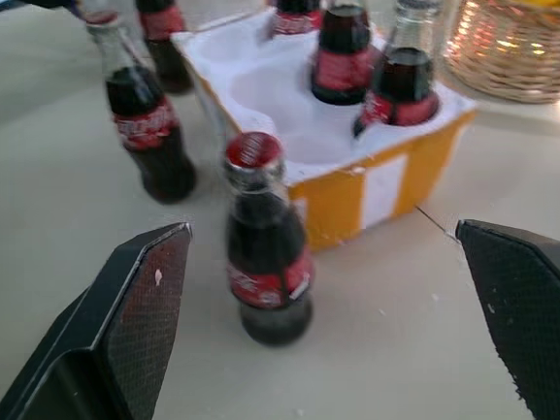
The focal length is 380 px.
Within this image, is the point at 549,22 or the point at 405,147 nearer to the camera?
the point at 405,147

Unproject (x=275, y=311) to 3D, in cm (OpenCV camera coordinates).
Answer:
(-0.3, 6.4, 24.1)

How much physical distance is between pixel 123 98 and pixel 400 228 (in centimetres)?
26.1

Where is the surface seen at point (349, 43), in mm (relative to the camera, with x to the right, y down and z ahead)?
(57, -137, 315)

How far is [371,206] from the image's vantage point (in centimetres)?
31.3

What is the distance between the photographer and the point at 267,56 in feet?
1.224

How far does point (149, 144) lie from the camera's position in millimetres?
320

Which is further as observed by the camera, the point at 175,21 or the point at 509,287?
the point at 175,21

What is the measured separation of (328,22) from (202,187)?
19.6 centimetres

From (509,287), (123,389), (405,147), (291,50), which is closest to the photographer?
(123,389)

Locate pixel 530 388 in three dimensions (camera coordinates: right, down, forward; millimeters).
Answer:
(47, 34, 72)

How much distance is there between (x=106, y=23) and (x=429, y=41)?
0.226 m

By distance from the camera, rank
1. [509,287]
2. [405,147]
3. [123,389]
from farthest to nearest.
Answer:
1. [405,147]
2. [509,287]
3. [123,389]

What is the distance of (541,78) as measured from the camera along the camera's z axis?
1.403 feet

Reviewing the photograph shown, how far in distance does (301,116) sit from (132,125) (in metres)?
0.147

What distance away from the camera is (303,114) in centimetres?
35.2

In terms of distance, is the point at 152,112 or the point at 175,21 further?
the point at 175,21

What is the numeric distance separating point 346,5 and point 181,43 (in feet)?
0.550

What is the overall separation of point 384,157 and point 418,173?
2.11 inches

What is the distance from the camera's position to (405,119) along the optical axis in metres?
0.285

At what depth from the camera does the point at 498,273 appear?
0.277 feet

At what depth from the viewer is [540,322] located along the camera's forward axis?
0.071m

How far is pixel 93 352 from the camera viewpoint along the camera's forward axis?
0.054 meters
